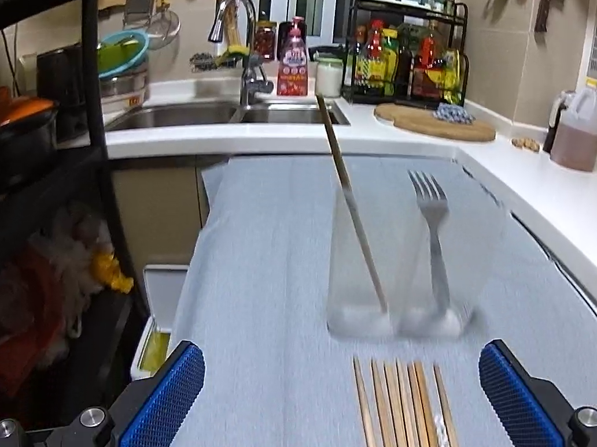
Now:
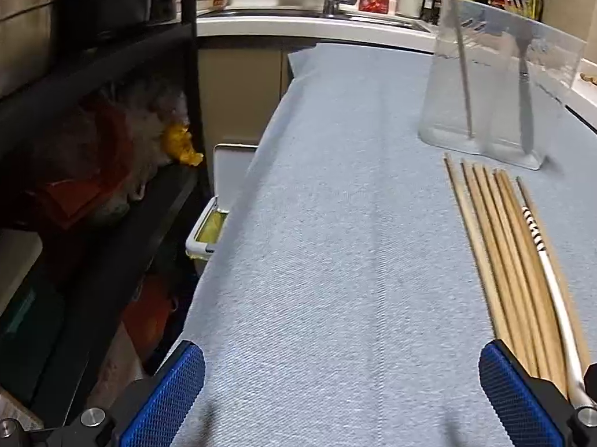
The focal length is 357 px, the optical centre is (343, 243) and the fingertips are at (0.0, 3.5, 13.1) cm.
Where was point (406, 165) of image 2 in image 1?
[313, 385]
